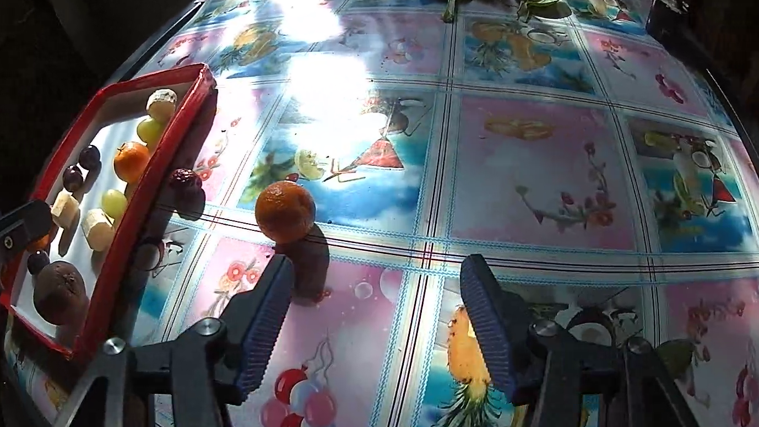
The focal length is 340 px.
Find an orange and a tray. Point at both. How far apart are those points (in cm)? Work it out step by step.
Orange: pixel (285, 207), depth ~ 17.9 cm
Tray: pixel (108, 122), depth ~ 32.4 cm
Difference across the image ~ 29.8 cm
Depth difference = 32.4 - 17.9 = 14.5 cm
Straight-line distance = sqrt(difference across the image**2 + depth difference**2) = sqrt(29.8**2 + 14.5**2) = 33.1 cm
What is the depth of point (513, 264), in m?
0.172
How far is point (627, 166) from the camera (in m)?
0.198
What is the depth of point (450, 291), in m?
0.169
